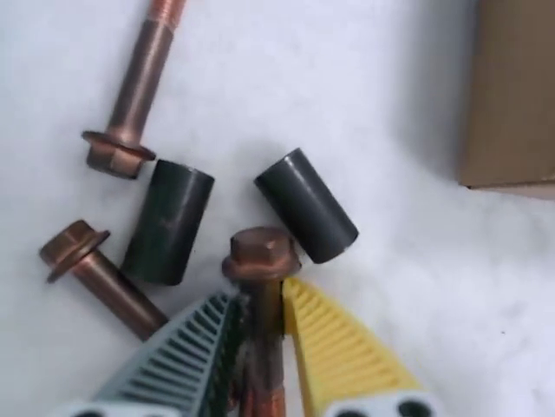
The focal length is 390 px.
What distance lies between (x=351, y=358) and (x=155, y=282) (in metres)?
0.059

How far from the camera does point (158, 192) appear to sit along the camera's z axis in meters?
0.113

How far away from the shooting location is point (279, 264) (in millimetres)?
107

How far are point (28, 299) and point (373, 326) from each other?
0.114 meters

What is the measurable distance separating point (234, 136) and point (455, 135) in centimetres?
8.3

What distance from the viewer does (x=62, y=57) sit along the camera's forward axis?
4.74 inches

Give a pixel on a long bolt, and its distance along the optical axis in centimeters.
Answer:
[134, 87], 11.3 centimeters

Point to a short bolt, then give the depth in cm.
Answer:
(100, 274), 11.3 cm

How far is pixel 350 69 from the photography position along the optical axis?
13.9 centimetres

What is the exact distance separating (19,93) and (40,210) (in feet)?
0.118

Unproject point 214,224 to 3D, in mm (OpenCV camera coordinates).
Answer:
(-21, 5, 130)

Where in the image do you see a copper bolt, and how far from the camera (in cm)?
[261, 254], 10.6 cm

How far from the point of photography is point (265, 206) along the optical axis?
134mm

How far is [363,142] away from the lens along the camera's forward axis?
14.0cm

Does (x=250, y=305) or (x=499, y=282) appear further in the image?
(x=499, y=282)

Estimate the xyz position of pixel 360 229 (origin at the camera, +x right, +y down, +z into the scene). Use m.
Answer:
(0.029, 0.008, 0.140)

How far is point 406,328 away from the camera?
0.473 feet

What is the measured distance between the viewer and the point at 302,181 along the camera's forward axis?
118mm

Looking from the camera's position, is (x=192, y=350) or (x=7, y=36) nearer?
(x=192, y=350)

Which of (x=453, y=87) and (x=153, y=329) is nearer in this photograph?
(x=153, y=329)
